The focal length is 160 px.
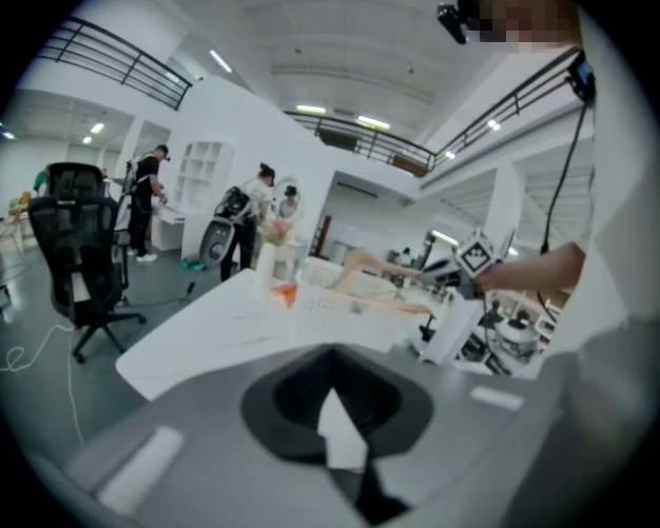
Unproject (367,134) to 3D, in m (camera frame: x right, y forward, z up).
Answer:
(0.908, 3.207, 3.179)

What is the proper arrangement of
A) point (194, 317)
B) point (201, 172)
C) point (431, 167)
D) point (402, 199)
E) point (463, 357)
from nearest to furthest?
point (194, 317) < point (463, 357) < point (201, 172) < point (431, 167) < point (402, 199)

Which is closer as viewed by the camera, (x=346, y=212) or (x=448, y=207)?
(x=448, y=207)

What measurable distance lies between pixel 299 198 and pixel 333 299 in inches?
80.34

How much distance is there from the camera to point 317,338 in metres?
0.423

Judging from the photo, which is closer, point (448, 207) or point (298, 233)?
point (298, 233)

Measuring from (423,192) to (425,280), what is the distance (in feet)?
11.618

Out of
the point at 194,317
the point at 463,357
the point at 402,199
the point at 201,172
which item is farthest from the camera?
the point at 402,199

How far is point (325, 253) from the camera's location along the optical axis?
4629mm

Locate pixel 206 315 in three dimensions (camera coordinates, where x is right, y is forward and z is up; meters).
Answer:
(-0.384, 0.406, -0.159)

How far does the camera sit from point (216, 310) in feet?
1.462

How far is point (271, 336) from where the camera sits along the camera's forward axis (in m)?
0.438

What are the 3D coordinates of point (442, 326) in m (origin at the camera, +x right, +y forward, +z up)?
(1.198, 1.420, -0.662)

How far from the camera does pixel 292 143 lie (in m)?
1.927

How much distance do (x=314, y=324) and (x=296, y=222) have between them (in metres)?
1.947

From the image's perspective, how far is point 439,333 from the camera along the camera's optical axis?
143.1 centimetres

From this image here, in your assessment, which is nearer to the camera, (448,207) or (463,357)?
(463,357)

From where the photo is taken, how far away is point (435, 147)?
3.802 m

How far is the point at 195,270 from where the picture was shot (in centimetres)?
185.8

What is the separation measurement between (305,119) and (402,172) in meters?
2.807

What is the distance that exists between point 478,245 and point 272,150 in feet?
8.601

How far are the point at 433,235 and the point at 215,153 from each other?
19.413 ft

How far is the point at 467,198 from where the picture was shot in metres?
2.362
